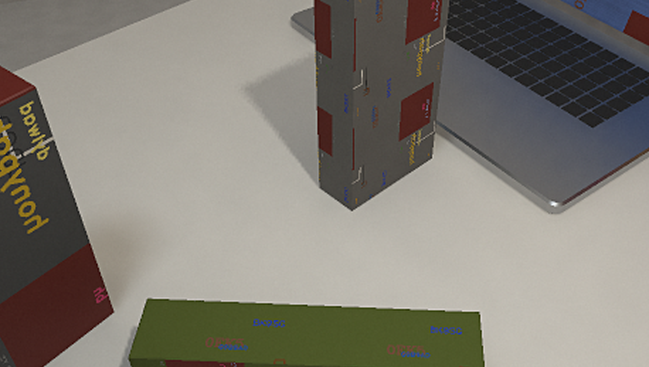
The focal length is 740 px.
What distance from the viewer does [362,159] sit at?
536 millimetres

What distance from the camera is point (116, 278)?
20.33 inches

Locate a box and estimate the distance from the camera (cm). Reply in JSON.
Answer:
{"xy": [309, 354], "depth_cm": 41.4}

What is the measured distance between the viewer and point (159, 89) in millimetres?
686

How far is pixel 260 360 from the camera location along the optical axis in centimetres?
41.2

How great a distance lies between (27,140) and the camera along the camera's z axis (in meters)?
0.386

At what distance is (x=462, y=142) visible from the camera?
608mm

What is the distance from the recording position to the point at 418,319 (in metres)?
0.431

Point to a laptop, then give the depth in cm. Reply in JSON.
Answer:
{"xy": [608, 21], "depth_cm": 72.8}
